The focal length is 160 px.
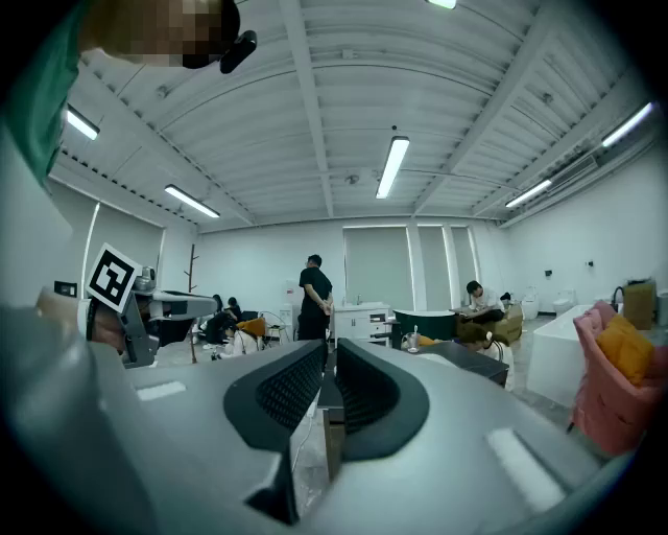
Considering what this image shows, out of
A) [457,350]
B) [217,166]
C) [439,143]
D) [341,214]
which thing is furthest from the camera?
[341,214]

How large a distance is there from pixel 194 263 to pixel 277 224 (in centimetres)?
269.1

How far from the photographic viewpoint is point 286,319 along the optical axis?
2.924m

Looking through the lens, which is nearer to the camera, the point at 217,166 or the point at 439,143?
the point at 439,143

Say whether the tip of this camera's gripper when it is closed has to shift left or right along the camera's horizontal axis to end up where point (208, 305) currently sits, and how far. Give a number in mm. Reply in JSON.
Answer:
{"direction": "left", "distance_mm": 212}

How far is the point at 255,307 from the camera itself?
132.49 inches

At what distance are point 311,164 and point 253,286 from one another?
111.94 inches

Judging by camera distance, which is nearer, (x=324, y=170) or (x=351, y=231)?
(x=324, y=170)

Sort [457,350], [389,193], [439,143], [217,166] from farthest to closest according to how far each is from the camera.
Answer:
1. [389,193]
2. [217,166]
3. [439,143]
4. [457,350]

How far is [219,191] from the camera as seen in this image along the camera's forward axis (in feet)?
7.675

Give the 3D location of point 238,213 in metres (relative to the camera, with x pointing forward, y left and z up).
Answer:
(2.942, 1.877, 1.009)

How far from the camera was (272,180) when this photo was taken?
2277 mm

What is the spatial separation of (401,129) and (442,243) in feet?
9.363

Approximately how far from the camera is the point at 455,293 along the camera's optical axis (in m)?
2.984

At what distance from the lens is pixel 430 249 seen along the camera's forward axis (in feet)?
10.818

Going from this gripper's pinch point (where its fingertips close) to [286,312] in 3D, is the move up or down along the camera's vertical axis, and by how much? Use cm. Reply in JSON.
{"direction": "down", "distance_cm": 93.0}

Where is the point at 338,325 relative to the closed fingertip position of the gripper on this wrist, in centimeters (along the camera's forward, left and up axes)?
(255.8, -17.0, -105.3)

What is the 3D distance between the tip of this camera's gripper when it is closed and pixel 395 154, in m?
1.974

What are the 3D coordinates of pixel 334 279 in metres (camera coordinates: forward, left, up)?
(3.337, -0.108, -0.361)

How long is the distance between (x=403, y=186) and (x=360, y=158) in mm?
1085

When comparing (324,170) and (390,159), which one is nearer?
(390,159)

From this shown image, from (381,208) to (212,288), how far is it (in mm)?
4536

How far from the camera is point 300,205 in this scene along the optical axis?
3094 mm

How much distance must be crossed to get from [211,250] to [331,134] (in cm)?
399.1

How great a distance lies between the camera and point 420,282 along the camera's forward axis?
122.53 inches

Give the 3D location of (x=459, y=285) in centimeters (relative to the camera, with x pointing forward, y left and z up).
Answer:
(307.0, -304.6, -54.5)

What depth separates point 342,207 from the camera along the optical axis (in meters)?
3.276
